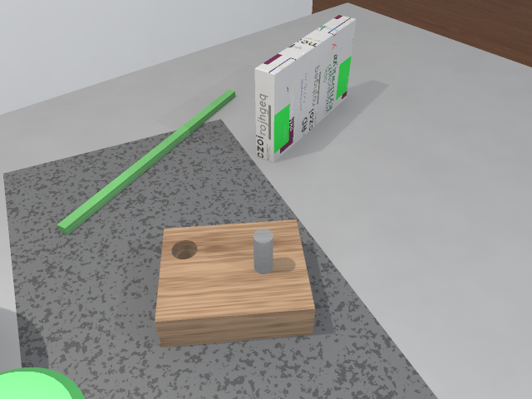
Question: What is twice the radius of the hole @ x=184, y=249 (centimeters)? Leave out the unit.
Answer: 2.0

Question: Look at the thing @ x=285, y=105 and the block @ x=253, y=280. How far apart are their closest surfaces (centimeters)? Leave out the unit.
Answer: 12.2

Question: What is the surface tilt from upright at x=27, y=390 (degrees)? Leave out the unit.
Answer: 90

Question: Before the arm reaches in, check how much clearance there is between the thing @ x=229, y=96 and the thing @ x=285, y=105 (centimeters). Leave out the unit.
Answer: 9.0

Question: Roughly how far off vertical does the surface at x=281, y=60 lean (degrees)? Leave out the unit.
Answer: 90

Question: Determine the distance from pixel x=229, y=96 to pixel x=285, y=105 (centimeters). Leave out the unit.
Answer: 14.3

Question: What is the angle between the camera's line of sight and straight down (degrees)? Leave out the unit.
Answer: 49

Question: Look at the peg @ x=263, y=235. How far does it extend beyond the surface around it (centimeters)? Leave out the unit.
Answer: 3.3

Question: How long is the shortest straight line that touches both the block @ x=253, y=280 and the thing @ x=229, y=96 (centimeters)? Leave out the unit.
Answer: 9.5

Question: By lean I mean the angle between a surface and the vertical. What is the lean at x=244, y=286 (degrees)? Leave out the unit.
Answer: 90

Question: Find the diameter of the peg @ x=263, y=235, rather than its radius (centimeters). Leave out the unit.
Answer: 1.4

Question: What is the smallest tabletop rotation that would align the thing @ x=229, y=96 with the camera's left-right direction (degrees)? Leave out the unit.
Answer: 61

